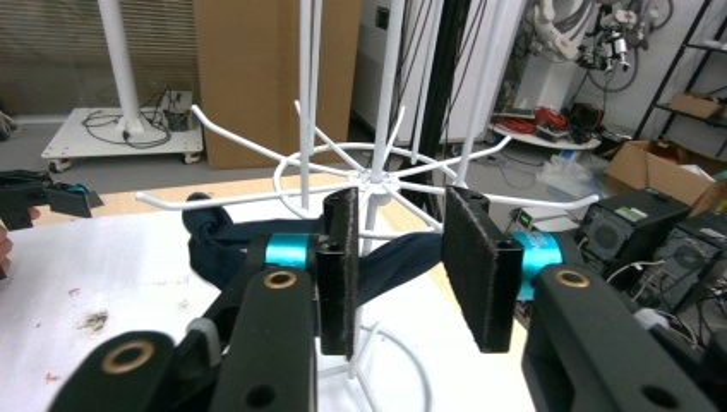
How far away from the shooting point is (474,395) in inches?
12.62

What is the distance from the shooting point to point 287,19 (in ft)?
5.637

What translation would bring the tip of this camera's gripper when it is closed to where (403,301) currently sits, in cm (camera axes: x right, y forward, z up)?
(3.5, 29.4, -9.8)

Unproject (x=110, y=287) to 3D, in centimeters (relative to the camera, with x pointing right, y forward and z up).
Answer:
(-25.7, 37.6, -8.4)

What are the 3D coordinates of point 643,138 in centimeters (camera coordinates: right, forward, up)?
(203.6, 269.0, 48.6)

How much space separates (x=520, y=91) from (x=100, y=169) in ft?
9.244

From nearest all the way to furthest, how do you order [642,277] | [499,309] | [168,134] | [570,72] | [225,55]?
[499,309] < [642,277] < [225,55] < [168,134] < [570,72]

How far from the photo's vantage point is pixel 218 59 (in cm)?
170.3

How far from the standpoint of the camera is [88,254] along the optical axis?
41.1 centimetres

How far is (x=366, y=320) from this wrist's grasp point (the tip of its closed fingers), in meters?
0.287

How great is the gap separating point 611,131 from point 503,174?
109.5 cm

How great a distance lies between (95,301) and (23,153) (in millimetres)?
2196

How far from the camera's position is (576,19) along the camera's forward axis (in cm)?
239.7

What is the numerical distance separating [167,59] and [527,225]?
7.179ft

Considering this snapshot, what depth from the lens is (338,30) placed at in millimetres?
1828

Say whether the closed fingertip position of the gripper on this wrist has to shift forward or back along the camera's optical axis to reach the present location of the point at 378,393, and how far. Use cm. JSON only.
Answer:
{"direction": "forward", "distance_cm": 20.0}

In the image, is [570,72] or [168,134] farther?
[570,72]

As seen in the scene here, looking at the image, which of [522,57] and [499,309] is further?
[522,57]

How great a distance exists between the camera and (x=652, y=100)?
251.7 centimetres

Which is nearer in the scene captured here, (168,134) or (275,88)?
(275,88)

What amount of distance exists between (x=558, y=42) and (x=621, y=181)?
93.9 cm

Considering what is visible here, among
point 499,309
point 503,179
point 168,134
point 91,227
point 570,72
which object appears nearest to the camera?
point 499,309

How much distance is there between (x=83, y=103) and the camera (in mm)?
2224

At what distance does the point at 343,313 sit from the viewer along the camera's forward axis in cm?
7.9

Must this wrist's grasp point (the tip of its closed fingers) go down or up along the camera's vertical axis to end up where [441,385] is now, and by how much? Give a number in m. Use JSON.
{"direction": "down", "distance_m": 0.151}

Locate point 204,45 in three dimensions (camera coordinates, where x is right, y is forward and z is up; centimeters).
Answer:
(-71.0, 165.4, 71.2)

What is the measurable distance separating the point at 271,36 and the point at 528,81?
77.23 inches
